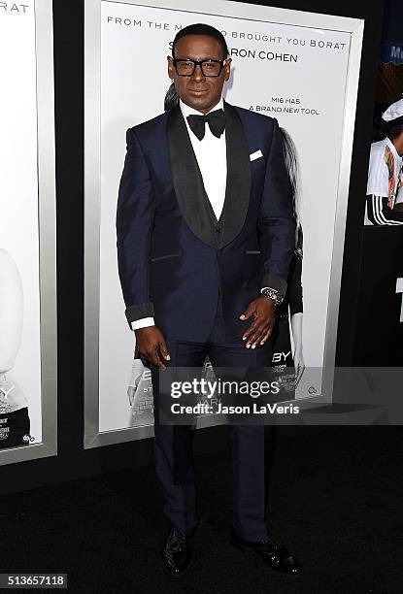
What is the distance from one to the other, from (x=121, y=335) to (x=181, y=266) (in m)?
0.81

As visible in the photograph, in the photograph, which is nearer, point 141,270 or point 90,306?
point 141,270

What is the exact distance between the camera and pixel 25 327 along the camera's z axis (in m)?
2.60

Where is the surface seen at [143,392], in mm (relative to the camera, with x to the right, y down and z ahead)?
(-273, 449, 2877)

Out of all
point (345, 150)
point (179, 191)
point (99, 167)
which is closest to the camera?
point (179, 191)

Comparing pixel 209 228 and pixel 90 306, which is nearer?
pixel 209 228

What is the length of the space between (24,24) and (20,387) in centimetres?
146

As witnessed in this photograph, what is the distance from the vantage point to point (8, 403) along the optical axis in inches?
104

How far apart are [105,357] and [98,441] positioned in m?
0.41

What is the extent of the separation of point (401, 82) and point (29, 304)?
2.33 meters

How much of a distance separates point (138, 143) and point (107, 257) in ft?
2.41

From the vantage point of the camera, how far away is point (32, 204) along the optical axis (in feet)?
8.14

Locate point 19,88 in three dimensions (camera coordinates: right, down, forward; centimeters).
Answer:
(-70, -80, 235)

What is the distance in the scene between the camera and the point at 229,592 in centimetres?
214

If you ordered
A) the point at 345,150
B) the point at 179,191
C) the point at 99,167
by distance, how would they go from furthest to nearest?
the point at 345,150, the point at 99,167, the point at 179,191

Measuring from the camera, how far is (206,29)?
197 centimetres

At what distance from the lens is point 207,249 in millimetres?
2047

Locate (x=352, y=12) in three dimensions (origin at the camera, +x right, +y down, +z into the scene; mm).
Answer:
(718, -1352, 2908)

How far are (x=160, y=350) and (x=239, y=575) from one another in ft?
2.89

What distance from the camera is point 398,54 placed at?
3461 mm

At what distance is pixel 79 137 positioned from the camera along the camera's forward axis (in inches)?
98.5

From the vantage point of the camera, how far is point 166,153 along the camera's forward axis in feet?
6.66
